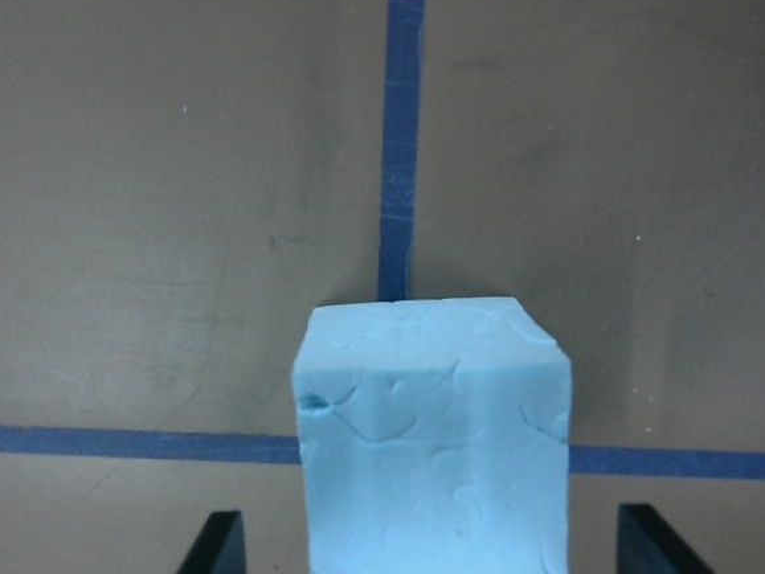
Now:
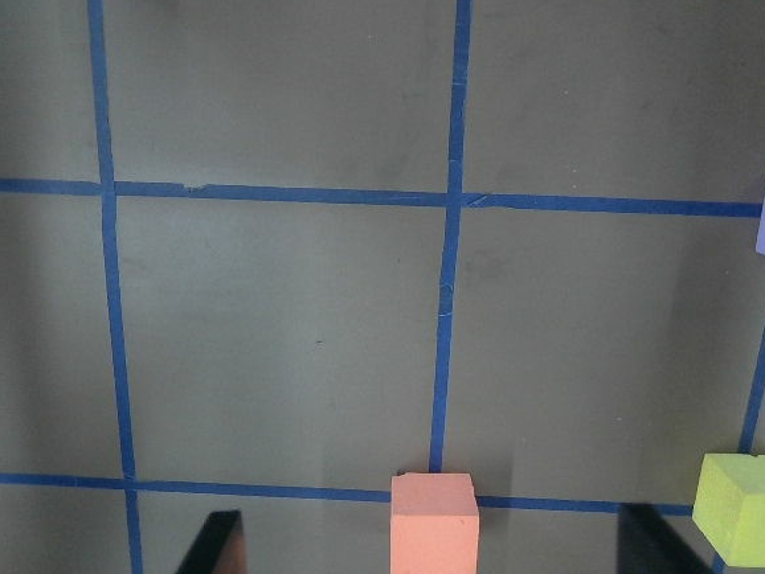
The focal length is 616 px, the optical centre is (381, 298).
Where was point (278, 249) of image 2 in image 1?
[25, 542]
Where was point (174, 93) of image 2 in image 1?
out of view
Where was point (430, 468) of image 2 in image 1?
out of view
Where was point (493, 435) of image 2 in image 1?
out of view
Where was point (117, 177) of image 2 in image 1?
out of view
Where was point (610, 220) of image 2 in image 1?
[721, 493]
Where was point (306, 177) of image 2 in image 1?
[68, 407]
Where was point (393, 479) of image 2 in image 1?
out of view
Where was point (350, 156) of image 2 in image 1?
[159, 366]
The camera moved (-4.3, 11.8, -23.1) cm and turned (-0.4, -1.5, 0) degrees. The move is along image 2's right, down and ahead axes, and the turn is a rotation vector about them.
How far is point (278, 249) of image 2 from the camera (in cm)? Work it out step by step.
Same point in image 1: (25, 542)
Lens distortion: small
With the camera's turn undone = (25, 542) rotated by (0.4, 1.5, 0) degrees = (47, 534)
Shift in y = 534 - 249 = 285 px
Pixels from centre = 534 - 298 = 236 px
Depth = (focal length * move down - pixels from centre * move ahead) / shift = (616 * 11.8 - 236 * (-23.1)) / 285 = (7268.8 - (-5451.6)) / 285 = 12720.4 / 285 = 44.6 cm
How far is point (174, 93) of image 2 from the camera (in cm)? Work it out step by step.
Same point in image 1: out of view, so can't triangulate
Depth ≈ 41.9 cm
